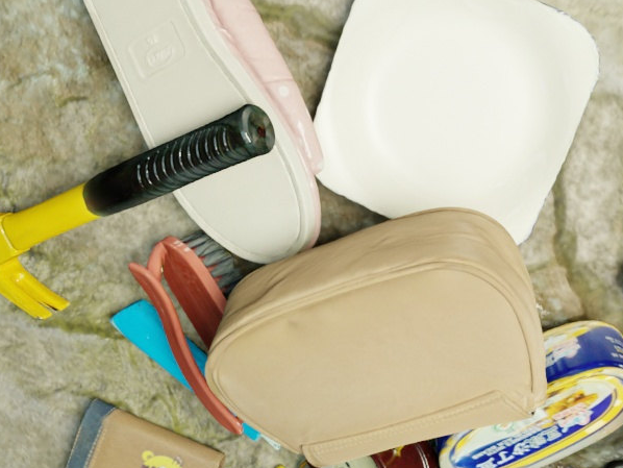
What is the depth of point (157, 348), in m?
0.720
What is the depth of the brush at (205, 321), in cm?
67.9
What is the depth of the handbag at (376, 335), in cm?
59.5
